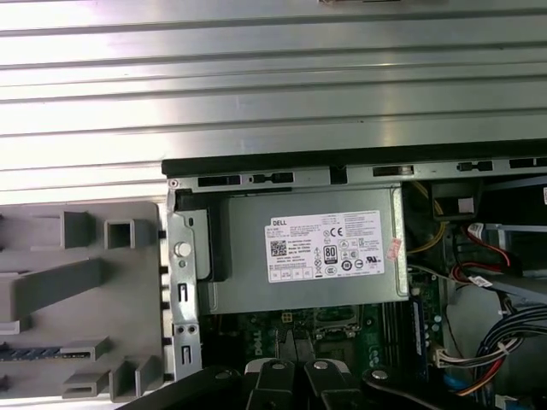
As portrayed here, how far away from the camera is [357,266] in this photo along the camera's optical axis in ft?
0.74

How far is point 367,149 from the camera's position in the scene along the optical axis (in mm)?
217

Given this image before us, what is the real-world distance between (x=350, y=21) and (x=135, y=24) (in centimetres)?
25.2

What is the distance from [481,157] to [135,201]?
0.34 meters

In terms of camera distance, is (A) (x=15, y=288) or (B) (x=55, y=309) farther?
(B) (x=55, y=309)

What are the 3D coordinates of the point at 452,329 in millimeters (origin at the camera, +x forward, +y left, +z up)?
(374, -200, -134)

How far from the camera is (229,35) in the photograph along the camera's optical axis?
1.282 feet

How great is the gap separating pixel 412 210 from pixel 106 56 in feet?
1.29

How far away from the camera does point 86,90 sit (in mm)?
385

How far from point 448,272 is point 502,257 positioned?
74mm

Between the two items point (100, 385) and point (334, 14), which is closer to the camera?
point (100, 385)

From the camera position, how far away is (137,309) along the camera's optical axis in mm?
372

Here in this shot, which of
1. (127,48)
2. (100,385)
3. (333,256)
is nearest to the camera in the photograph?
(333,256)

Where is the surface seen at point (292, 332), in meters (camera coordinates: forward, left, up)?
(0.362, -0.020, -0.133)

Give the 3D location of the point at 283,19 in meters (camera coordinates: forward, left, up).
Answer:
(0.393, -0.011, 0.223)

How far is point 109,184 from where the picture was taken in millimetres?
382

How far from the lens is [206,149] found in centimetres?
38.6

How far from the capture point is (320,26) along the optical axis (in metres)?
0.39

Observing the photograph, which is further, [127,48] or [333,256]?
[127,48]

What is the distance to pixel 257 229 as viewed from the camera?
0.737 feet

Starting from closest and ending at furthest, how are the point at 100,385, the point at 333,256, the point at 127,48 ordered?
the point at 333,256, the point at 100,385, the point at 127,48

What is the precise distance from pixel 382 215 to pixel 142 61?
0.33 meters

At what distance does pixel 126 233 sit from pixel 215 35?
0.25 meters
